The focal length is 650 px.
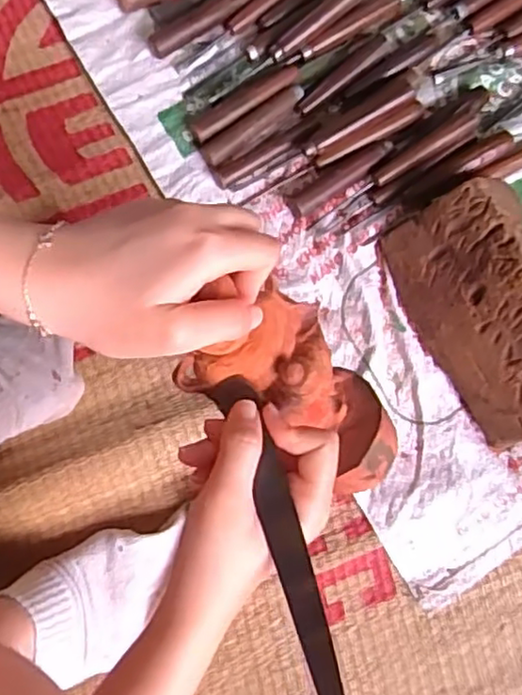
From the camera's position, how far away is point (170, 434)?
539mm

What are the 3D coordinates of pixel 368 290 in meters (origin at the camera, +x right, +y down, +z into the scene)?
(0.094, -0.050, 0.572)

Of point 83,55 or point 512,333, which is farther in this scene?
point 83,55

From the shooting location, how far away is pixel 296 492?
1.095 ft

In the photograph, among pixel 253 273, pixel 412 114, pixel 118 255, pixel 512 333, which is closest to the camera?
pixel 118 255

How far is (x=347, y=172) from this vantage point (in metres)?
0.582

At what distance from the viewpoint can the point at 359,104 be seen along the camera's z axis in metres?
0.593

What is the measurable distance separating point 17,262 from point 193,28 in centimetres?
40.2

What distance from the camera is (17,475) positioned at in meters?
0.533

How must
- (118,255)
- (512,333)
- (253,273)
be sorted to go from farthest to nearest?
(512,333) > (253,273) > (118,255)

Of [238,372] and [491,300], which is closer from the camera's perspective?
[238,372]

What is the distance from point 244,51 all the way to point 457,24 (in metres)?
0.203

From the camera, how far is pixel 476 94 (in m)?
0.596

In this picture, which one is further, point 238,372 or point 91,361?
point 91,361

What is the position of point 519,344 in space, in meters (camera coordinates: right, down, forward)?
(0.206, -0.002, 0.520)

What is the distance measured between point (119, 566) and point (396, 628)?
0.228 m

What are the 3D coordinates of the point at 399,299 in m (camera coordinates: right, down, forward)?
(0.121, -0.042, 0.572)

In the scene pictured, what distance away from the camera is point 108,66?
1.984 ft

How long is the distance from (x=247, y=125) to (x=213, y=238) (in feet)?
1.074

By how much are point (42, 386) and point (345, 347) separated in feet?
0.834

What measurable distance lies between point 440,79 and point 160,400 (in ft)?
1.288

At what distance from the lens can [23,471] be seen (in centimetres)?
53.4

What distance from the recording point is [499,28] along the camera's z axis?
0.612m
